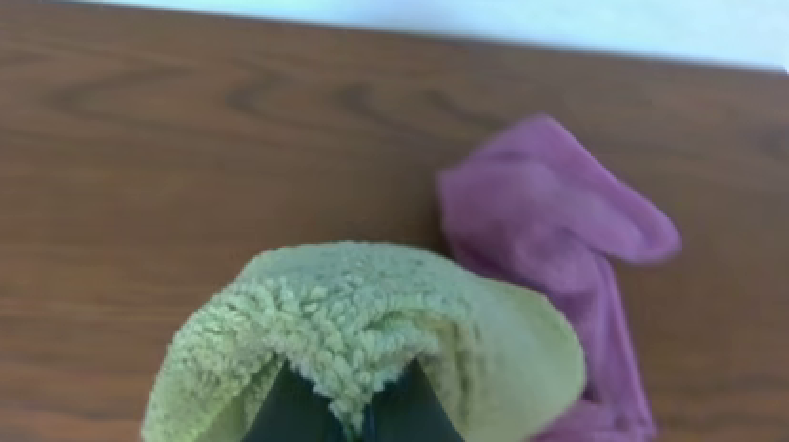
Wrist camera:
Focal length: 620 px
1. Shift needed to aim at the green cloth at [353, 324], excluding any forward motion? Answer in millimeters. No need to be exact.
2 mm right; 15 mm up
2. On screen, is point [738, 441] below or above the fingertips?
below
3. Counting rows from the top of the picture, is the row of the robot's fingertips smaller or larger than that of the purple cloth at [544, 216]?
larger
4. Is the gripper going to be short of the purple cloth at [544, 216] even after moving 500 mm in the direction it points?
no
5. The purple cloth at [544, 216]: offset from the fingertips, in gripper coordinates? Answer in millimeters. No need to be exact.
141 mm right; 165 mm down; 301 mm forward
